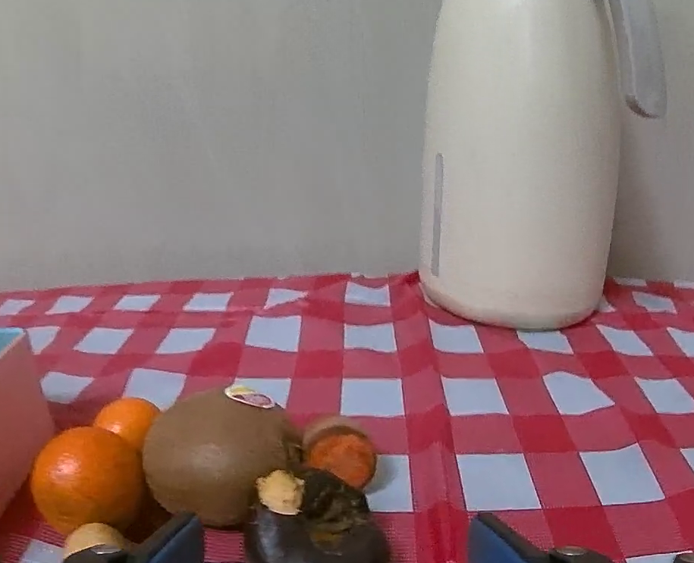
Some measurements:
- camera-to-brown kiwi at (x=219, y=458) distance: 176 millimetres.
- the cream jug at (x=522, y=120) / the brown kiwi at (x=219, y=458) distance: 238 millimetres.
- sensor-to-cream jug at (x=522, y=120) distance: 298 millimetres.
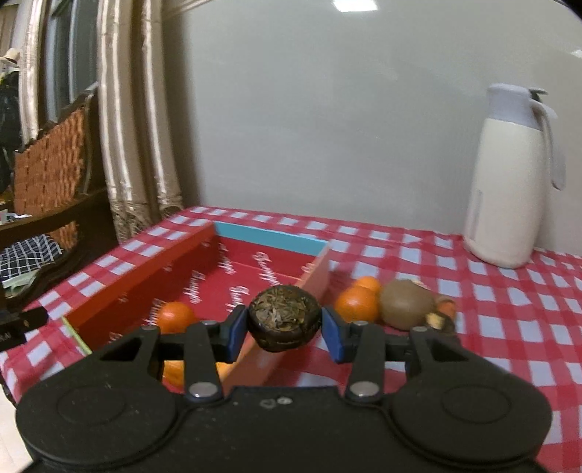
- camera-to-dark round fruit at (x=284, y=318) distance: 120 millimetres.
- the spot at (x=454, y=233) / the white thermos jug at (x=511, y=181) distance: 197 millimetres.
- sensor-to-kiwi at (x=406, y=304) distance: 229 millimetres.
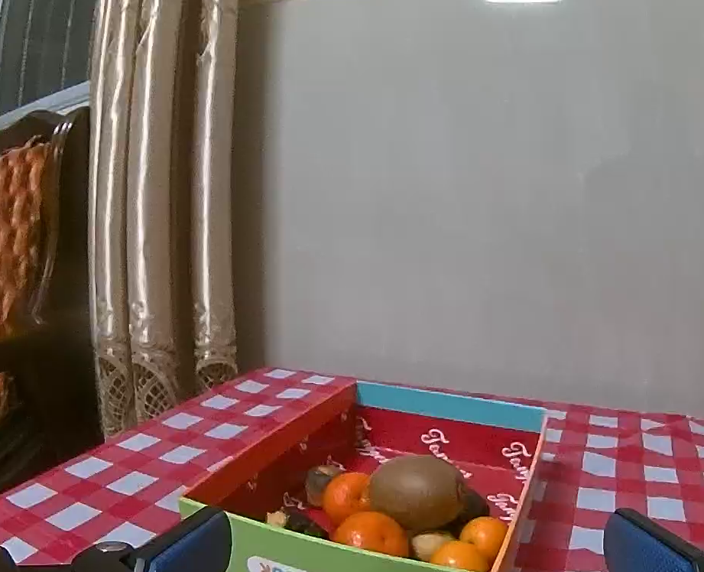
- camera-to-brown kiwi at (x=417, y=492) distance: 297 millimetres.
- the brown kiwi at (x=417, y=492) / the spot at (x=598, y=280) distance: 424 millimetres.
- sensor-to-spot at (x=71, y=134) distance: 782 millimetres.
